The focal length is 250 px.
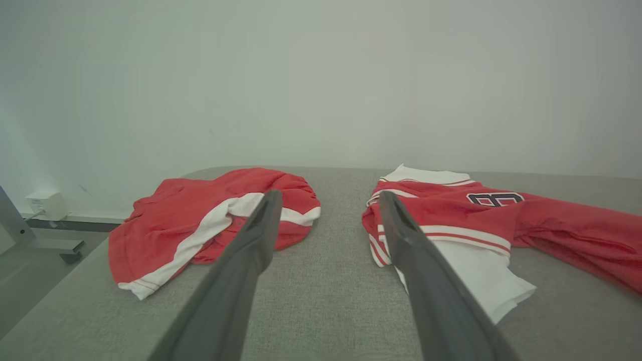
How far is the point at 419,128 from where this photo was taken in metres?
0.61

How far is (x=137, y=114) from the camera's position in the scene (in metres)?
0.62

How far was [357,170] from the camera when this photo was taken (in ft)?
1.53

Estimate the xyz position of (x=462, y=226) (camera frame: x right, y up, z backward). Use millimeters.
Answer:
(155, -39, -261)

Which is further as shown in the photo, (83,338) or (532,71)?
(532,71)

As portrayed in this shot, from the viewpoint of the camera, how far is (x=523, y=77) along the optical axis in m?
0.55

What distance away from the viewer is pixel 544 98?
563 millimetres

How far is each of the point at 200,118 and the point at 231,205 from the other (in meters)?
0.46

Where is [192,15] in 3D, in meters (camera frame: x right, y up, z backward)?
(-0.283, 0.387, -0.516)

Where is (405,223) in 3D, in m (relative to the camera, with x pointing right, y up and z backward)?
(0.031, -0.012, -0.088)

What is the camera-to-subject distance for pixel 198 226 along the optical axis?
263 millimetres

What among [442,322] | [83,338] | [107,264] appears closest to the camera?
[442,322]

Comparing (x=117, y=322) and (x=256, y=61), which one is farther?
(x=256, y=61)

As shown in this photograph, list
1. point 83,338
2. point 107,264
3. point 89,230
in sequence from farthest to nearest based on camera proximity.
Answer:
point 89,230, point 107,264, point 83,338

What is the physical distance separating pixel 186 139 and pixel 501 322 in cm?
73.2

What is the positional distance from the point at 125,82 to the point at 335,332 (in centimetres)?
74.3

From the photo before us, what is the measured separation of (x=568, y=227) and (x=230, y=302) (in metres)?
0.34

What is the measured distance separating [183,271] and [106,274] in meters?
0.10

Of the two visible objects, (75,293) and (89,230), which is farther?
(89,230)

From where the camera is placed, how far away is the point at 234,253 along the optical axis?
7.6cm

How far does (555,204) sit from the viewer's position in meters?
0.26

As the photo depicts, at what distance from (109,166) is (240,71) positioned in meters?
0.50

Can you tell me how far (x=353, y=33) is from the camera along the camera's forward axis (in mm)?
523
